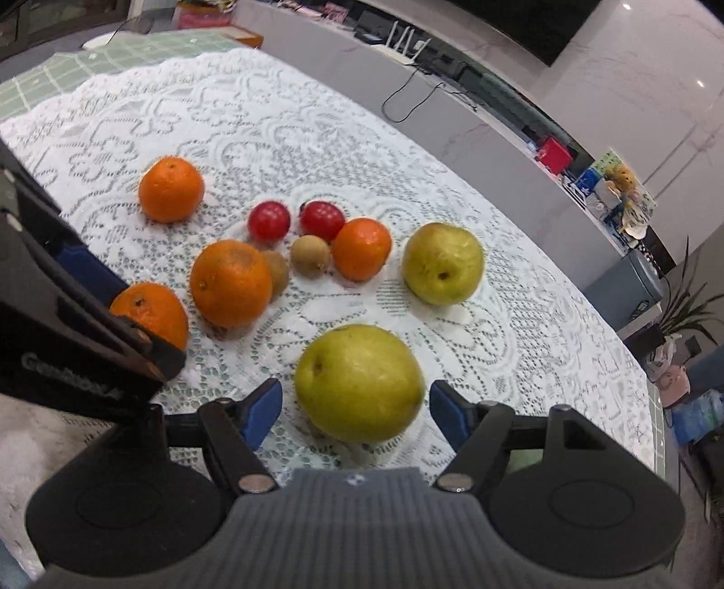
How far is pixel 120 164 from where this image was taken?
214 mm

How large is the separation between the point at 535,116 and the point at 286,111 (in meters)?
1.526

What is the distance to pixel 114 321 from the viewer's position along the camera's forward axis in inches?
3.34

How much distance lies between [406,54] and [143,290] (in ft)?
5.637

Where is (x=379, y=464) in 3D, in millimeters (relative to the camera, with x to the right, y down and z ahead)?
(13, 93, 183)

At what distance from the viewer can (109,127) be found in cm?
22.9

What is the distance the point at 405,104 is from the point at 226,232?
141.0cm

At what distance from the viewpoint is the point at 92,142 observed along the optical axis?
8.36 inches

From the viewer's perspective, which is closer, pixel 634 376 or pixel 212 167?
pixel 212 167

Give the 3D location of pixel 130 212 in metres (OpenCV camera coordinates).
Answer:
(-0.162, -0.067, 0.198)

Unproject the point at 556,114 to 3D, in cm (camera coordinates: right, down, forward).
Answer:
(94.1, -89.6, 120.9)

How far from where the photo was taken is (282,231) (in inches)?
8.82

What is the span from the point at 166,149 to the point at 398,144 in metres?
0.297

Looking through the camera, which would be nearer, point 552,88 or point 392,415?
point 392,415

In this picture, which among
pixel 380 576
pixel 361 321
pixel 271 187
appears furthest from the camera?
pixel 271 187

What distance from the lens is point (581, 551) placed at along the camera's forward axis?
1.29 inches

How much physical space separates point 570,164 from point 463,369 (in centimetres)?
165.8

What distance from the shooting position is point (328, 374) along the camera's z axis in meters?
0.146

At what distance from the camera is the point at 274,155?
0.973 feet

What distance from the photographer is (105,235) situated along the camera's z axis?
18.0 cm

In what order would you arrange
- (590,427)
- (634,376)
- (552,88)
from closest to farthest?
(590,427) < (634,376) < (552,88)

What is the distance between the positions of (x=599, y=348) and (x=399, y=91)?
1.367 meters
